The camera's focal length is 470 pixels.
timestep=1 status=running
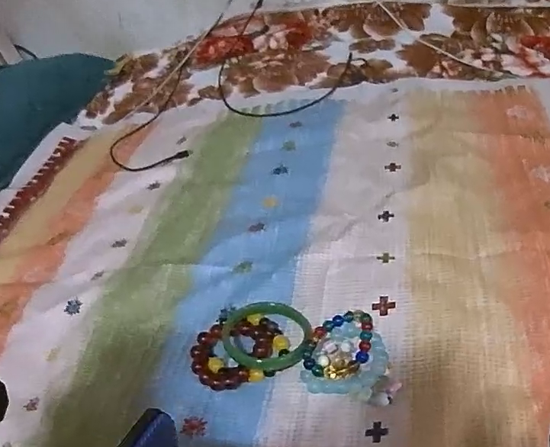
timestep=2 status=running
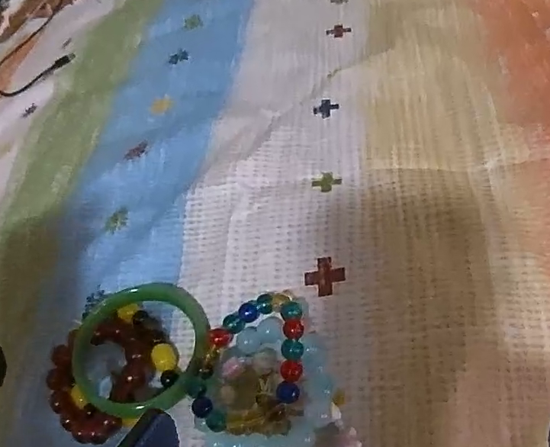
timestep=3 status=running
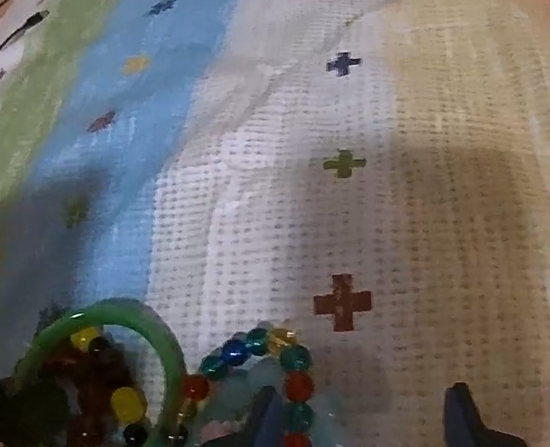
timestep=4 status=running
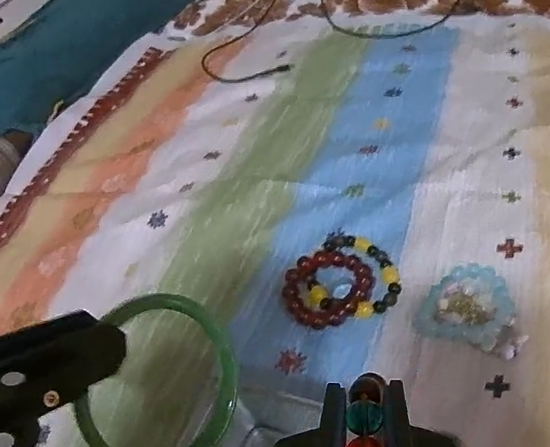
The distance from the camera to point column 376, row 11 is 72.5cm.
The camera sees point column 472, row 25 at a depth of 61.7cm.
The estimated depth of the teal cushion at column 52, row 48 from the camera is 80.1cm.
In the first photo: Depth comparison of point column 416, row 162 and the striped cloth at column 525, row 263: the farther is point column 416, row 162.
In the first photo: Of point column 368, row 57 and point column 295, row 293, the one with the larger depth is point column 368, row 57.
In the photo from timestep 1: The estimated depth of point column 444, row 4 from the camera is 83.7cm.
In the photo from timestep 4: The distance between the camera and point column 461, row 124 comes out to 45.2cm.
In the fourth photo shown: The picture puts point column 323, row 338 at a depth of 32.3cm.
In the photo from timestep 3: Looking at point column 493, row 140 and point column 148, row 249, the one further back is point column 148, row 249.
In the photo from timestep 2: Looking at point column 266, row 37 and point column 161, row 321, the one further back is point column 266, row 37.
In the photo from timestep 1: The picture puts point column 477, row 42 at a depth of 76.3cm.
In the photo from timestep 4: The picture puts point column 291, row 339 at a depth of 33.1cm.
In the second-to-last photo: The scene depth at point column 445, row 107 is 18.2cm.
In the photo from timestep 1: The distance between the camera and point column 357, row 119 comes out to 66.0cm.
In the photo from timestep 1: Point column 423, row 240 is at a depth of 42.3cm.
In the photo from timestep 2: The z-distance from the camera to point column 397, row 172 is 24.3cm.
